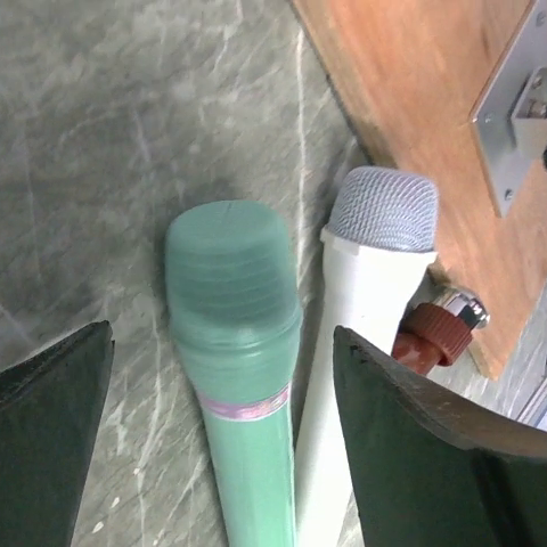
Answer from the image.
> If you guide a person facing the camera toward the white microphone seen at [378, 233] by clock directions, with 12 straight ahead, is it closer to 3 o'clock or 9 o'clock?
9 o'clock
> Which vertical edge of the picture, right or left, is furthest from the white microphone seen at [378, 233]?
left
